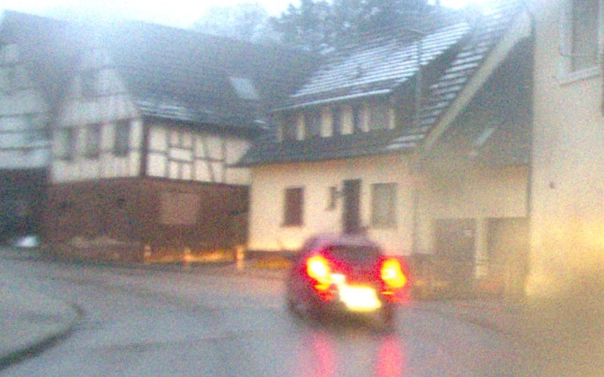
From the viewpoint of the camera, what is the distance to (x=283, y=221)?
138 ft

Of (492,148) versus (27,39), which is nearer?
(492,148)

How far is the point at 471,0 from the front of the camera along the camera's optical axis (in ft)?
123

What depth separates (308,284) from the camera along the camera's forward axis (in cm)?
1976

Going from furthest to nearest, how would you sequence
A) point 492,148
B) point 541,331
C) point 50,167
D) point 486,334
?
point 50,167 > point 492,148 > point 486,334 > point 541,331

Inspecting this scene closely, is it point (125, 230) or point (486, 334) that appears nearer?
point (486, 334)

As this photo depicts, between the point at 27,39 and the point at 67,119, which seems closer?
the point at 67,119

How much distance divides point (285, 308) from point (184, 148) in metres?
25.5

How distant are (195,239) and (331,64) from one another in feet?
27.1

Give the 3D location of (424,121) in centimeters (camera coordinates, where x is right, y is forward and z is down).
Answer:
(373, 3539, -196)

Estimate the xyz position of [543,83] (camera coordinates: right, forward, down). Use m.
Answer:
(4.72, 22.58, -1.97)

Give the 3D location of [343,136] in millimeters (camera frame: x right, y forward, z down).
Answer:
(1400, 39569, -1671)

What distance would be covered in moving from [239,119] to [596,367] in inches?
1326

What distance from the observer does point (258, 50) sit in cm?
5078

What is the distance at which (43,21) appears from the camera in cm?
5974

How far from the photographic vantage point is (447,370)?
13.7m

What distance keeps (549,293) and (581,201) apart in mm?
1991

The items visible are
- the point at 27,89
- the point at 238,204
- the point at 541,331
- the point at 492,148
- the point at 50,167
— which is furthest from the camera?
the point at 27,89

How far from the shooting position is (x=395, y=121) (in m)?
36.6

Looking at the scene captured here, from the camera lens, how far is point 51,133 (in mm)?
48780

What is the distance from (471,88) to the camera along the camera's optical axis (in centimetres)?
3616

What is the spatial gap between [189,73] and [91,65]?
375 centimetres

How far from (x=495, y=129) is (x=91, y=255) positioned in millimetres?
19000
